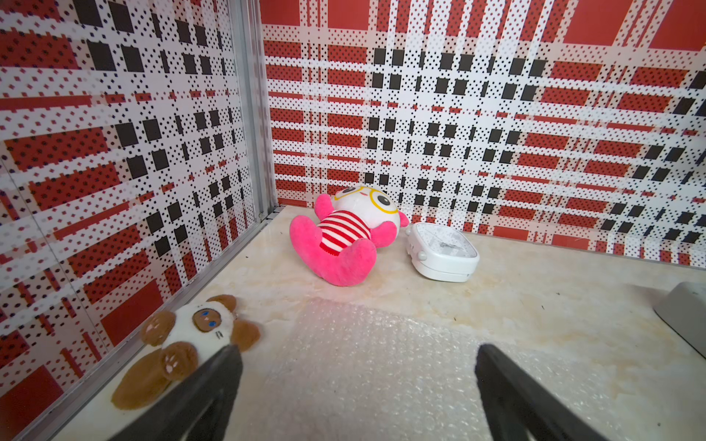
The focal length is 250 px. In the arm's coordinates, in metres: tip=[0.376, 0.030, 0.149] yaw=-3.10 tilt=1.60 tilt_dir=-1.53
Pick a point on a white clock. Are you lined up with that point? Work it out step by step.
White clock: pixel (443, 248)
Where the gripper would land if lowered straight down: below the picture
Gap right in the picture ≈ 0.128 m
Gap up in the picture ≈ 0.232 m
Picture right, in the arm's axes = (cos(yaw), sin(yaw)) = (cos(-3.10), sin(-3.10)) = (-0.999, -0.042)
Picture up, in the arm's axes = (-sin(yaw), cos(yaw)) = (0.042, -0.999)
Move = gap right × picture right + gap up × picture up = 0.128 × (-0.999, -0.042) + 0.232 × (0.042, -0.999) = (-0.118, -0.237) m
Target = tip + move = (0.376, 0.030) + (-0.118, -0.237) = (0.258, -0.207) m
Length of the move = √((-0.118)² + (-0.237)²) = 0.265 m
Lined up (within 0.02 m)? 0.265 ≥ 0.02, so no
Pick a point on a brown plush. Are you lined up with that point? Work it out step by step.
Brown plush: pixel (183, 344)
Where the gripper would land if lowered straight down: below the picture
Gap right in the picture ≈ -0.144 m
Gap up in the picture ≈ 0.086 m
Picture right, in the arm's axes = (cos(yaw), sin(yaw)) = (cos(-3.10), sin(-3.10)) = (-0.999, -0.042)
Picture up, in the arm's axes = (-sin(yaw), cos(yaw)) = (0.042, -0.999)
Move = gap right × picture right + gap up × picture up = -0.144 × (-0.999, -0.042) + 0.086 × (0.042, -0.999) = (0.147, -0.080) m
Target = tip + move = (0.376, 0.030) + (0.147, -0.080) = (0.523, -0.050) m
Length of the move = √(0.147² + (-0.080)²) = 0.167 m
Lined up (within 0.02 m)? 0.167 ≥ 0.02, so no
